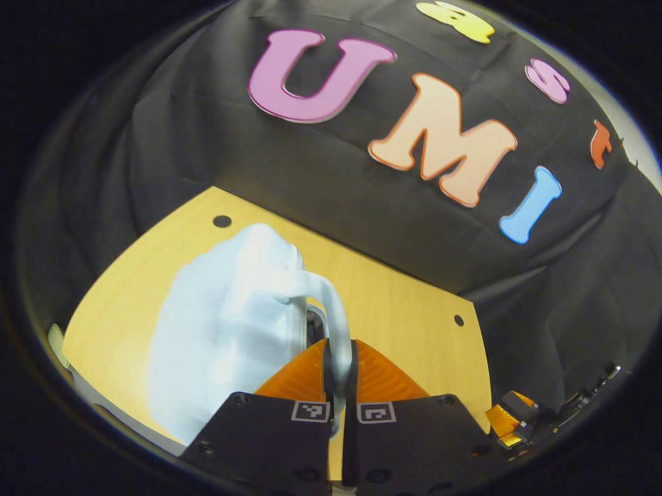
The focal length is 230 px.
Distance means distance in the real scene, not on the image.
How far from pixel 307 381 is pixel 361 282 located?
1.727 feet

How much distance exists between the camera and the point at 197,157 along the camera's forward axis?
545 millimetres

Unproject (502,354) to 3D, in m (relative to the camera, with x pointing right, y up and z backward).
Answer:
(0.663, -0.477, -0.570)

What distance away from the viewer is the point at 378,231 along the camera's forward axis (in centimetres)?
61.3

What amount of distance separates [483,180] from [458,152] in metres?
0.108

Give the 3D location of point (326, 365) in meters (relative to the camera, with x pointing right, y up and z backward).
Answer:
(-0.004, -0.073, -0.106)

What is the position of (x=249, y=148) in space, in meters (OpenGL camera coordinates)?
(-0.219, 0.299, -0.503)

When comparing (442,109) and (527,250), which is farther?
(527,250)

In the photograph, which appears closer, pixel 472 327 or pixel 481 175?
pixel 481 175

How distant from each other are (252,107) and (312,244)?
46.5 cm

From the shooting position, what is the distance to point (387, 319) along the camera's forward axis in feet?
1.742

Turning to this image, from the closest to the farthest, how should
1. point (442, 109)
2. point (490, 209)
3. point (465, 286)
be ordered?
1. point (442, 109)
2. point (490, 209)
3. point (465, 286)

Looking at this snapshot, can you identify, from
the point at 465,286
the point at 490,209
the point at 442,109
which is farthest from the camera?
the point at 465,286

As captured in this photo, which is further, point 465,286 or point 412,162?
point 465,286

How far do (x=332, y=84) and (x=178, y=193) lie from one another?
0.662 meters

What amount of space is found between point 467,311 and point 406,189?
60.2 centimetres

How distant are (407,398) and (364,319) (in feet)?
1.496

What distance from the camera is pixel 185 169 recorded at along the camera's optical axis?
582 mm

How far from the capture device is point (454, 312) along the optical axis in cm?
67.0

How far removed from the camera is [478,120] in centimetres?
32.7

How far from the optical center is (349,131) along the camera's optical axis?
1.400 ft

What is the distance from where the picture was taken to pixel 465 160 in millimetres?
408

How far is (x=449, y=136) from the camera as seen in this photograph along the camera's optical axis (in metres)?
0.382
